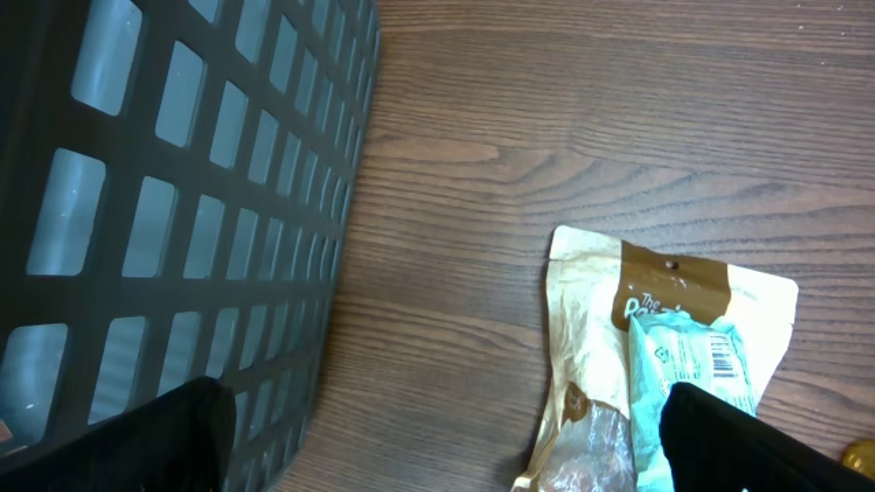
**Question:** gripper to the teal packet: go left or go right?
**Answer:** Right.

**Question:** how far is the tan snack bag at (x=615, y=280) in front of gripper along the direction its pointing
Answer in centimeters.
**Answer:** 16.5 centimeters.

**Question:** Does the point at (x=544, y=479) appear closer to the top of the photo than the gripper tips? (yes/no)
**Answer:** No.

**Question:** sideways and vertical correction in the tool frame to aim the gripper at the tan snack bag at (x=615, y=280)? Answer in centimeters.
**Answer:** Right: 10.9 centimeters, down: 6.6 centimeters.

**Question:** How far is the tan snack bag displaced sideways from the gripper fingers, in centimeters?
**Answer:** Right: 10.9 centimeters.

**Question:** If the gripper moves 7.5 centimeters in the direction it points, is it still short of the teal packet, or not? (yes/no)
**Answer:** Yes.

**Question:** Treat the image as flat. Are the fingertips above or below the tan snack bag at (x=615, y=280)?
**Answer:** Below.

